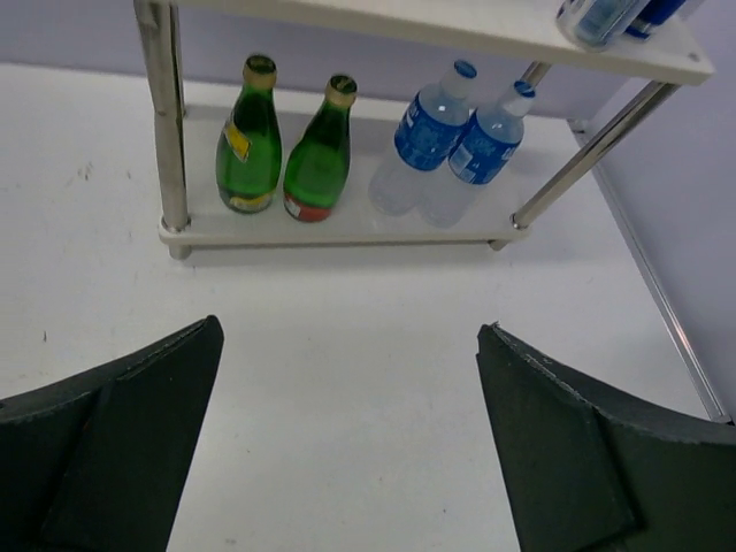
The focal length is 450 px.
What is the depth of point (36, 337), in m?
0.463
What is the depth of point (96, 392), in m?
0.085
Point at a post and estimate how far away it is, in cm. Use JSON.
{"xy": [656, 92], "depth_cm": 43.9}
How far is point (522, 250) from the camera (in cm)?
72.0
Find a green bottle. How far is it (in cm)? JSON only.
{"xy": [317, 167], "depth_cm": 46.4}
